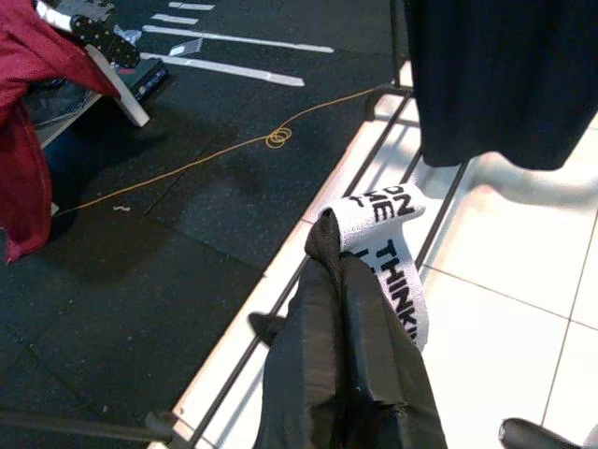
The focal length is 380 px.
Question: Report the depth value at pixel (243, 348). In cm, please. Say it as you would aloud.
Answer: Eighty-three centimetres

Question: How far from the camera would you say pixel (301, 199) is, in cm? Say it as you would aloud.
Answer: One hundred two centimetres

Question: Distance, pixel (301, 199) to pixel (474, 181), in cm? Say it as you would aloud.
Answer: Forty-four centimetres

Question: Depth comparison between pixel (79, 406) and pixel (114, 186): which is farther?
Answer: Pixel (114, 186)

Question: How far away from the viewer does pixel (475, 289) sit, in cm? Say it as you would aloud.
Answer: Seventy-nine centimetres

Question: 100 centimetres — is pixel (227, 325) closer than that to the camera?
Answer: Yes

